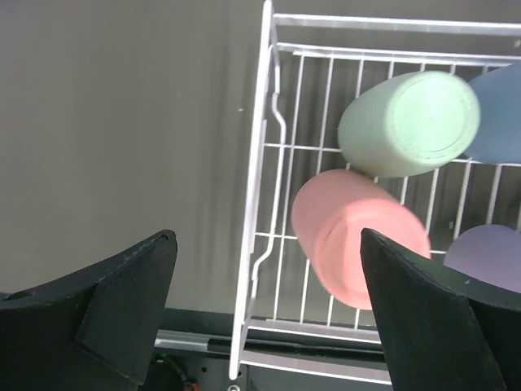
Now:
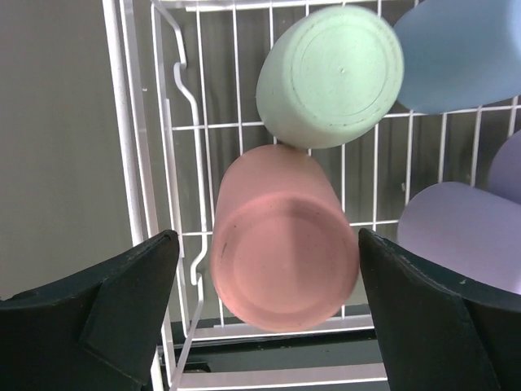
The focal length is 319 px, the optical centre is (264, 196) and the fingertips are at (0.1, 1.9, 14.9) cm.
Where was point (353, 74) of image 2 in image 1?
[440, 121]
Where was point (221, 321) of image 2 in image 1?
[274, 315]
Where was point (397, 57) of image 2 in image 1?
[475, 114]
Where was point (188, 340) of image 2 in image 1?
[245, 327]
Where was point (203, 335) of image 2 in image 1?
[257, 325]
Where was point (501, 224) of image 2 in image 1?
out of view
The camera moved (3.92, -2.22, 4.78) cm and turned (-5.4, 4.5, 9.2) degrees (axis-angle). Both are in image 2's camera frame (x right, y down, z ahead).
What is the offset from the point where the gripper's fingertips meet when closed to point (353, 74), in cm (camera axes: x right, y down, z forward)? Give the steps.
In image 1: (440, 121)
Lens distortion: small
Corrected for the turn = (440, 121) rotated by (5.4, -4.5, -9.2) degrees = (397, 67)
Shift in x = 397 - 353 = 44 px
Pixels from centre = 397 - 264 = 133 px
Depth = (focal length * move right - pixels from centre * move ahead) / shift = (319 * 3.92 - 133 * 4.78) / 44 = (1250.48 - 635.74) / 44 = 614.74 / 44 = 14.0 cm
Right of the camera = (x - centre x) * depth / focal length = (353 - 264) * 14.0 / 319 = 3.9 cm
Down from the camera = (y - centre y) * depth / focal length = (74 - 196) * 14.0 / 319 = -5.4 cm
Offset = (right, down, depth) - fingertips = (3.9, -5.4, 14.0) - (0.1, 1.9, 14.9) = (3.8, -7.3, -0.9) cm
Between the fingers? no
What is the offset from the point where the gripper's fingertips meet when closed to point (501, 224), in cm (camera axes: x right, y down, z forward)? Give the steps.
In image 1: out of view, so can't triangulate
Estimated depth ~ 17.9 cm
Right of the camera ~ 13.5 cm
Down from the camera ~ 1.6 cm
Offset = (right, down, depth) - fingertips = (13.5, 1.6, 17.9) - (0.1, 1.9, 14.9) = (13.4, -0.3, 3.0) cm
Between the fingers? no
